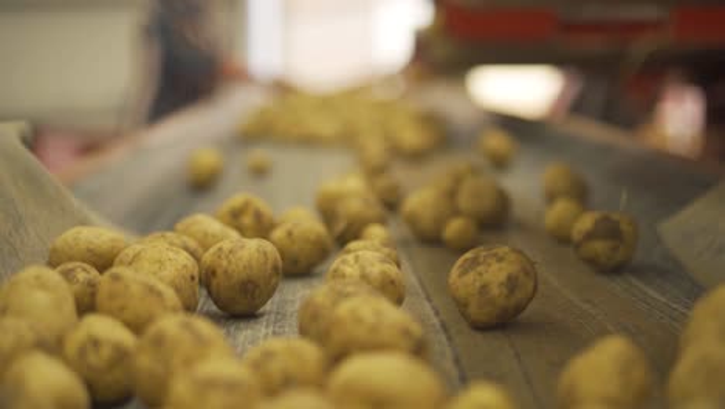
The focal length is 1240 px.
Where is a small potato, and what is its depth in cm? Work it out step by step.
Pixel: (371, 329)
Edges: (327, 327), (422, 330)
Size in the image = sqrt((422 - 327)^2 + (330 - 327)^2) = 95 px
Physical size: about 5.3 cm
Distance from the camera = focal length * physical size / size in the image = 1240 * 5.3 / 95 = 69.2 cm
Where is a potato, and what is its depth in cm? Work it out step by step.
Pixel: (491, 285)
Edges: (454, 299), (535, 268)
Size in the image = sqrt((535 - 454)^2 + (299 - 268)^2) = 87 px
Physical size: about 5.8 cm
Distance from the camera = focal length * physical size / size in the image = 1240 * 5.8 / 87 = 82.7 cm
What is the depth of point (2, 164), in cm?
91.6
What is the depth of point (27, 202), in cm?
92.7
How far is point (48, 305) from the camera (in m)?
0.73
